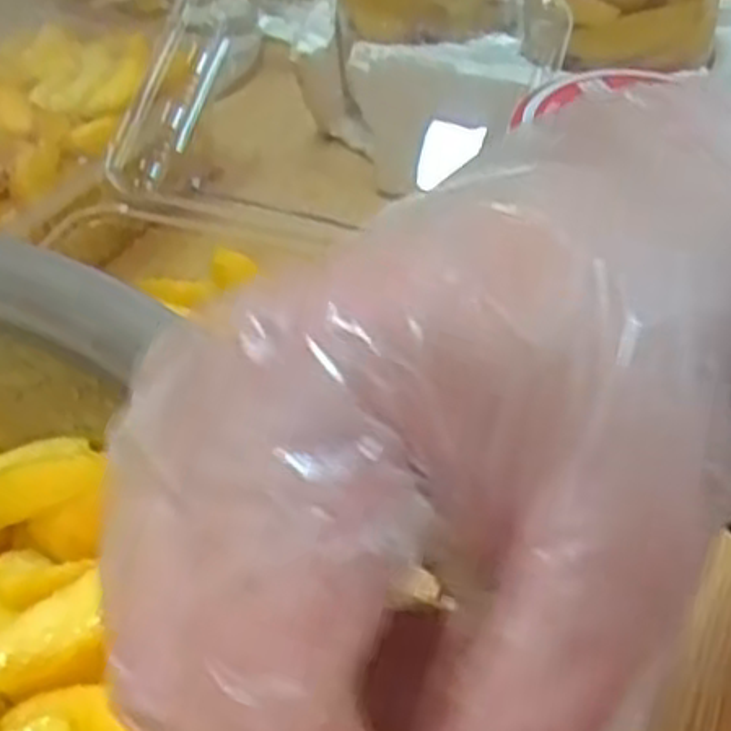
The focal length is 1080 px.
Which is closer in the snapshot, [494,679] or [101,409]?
[494,679]

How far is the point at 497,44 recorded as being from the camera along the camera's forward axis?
45.3 centimetres

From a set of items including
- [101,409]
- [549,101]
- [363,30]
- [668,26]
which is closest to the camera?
[101,409]

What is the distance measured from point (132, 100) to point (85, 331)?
0.205 m

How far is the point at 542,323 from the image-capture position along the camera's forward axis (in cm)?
14.3

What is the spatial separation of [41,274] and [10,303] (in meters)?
0.012

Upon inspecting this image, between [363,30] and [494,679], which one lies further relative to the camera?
[363,30]

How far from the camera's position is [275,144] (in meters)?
0.556

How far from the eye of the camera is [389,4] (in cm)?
47.2

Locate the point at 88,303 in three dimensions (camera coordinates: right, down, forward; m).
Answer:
(-0.075, -0.017, 0.299)

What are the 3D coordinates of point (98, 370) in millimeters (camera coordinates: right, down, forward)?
(-72, 1, 296)

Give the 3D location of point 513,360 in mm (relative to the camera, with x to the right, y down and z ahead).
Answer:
(19, -1, 139)

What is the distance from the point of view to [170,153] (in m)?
0.470

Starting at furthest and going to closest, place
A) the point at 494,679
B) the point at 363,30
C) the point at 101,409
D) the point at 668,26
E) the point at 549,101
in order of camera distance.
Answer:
the point at 363,30 > the point at 668,26 > the point at 549,101 > the point at 101,409 > the point at 494,679

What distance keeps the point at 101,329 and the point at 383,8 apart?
249 mm

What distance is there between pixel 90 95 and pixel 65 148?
0.099 feet

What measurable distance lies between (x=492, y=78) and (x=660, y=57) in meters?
0.072

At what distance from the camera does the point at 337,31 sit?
1.665 ft

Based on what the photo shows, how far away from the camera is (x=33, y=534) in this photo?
0.281m

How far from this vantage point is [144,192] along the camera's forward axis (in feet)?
1.503

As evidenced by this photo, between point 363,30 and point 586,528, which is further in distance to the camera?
point 363,30

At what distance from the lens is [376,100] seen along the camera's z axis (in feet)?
1.599

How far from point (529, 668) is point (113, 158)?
0.360 metres
